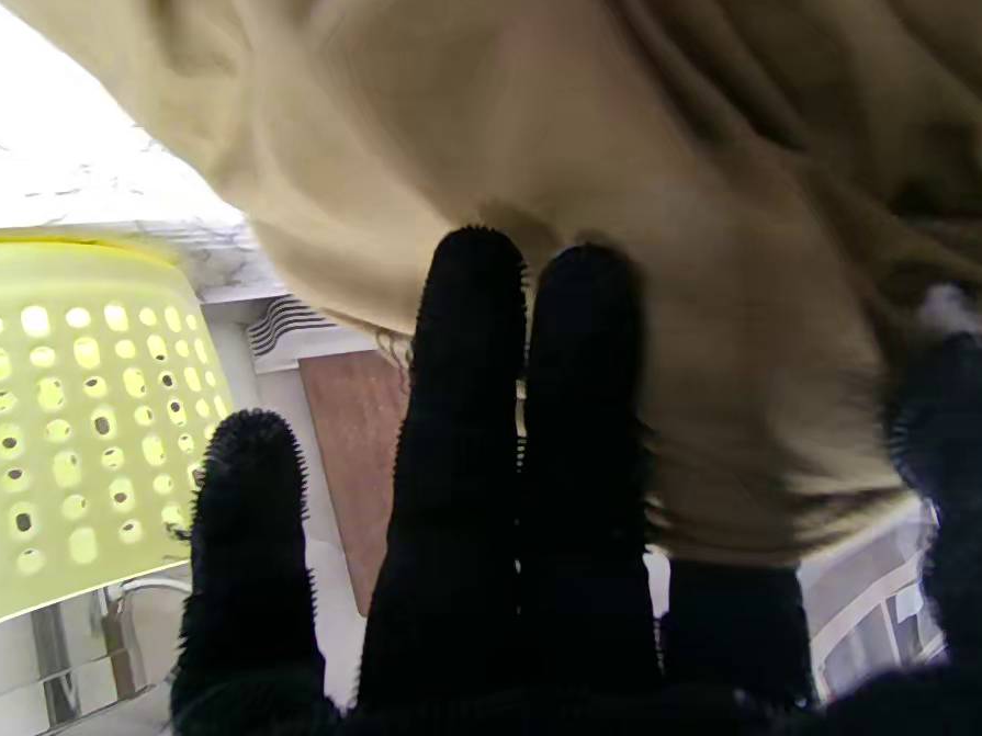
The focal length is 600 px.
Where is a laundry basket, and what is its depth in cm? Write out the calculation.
Pixel: (61, 397)
Opposite edges: (59, 242), (59, 599)
Size in pixels = 599 − 242 = 357 px
True size ≈ 16.6 cm
Depth = focal length × true size / size in pixels = 600 × 16.6 / 357 = 27.9 cm
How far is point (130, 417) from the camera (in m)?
0.290
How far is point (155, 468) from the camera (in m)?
0.290
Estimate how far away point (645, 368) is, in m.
0.093
